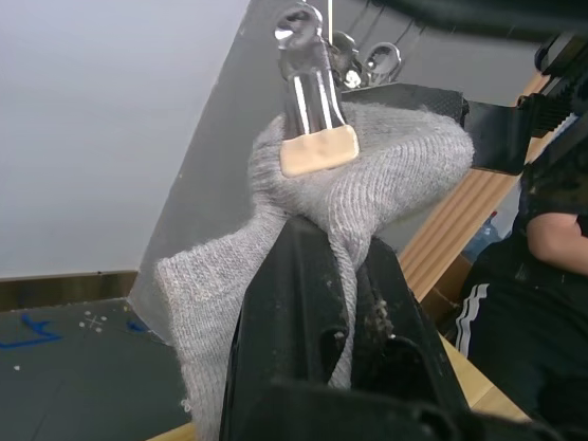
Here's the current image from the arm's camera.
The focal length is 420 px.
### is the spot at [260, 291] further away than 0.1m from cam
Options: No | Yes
No

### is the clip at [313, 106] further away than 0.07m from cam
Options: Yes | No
Yes

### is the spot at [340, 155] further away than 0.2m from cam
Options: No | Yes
No

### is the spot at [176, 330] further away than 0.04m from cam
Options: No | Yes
Yes

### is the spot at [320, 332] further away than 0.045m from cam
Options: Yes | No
Yes

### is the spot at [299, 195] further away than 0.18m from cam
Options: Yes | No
No

